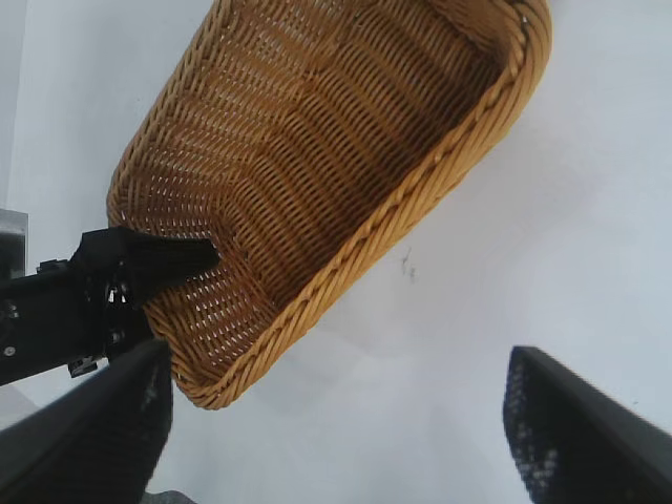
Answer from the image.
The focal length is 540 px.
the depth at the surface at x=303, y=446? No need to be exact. About 0.35 m
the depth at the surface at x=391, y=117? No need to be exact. About 0.32 m
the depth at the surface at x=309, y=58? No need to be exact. About 0.35 m
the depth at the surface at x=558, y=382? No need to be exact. About 0.10 m
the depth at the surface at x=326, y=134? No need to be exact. About 0.35 m
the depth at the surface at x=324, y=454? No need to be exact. About 0.34 m
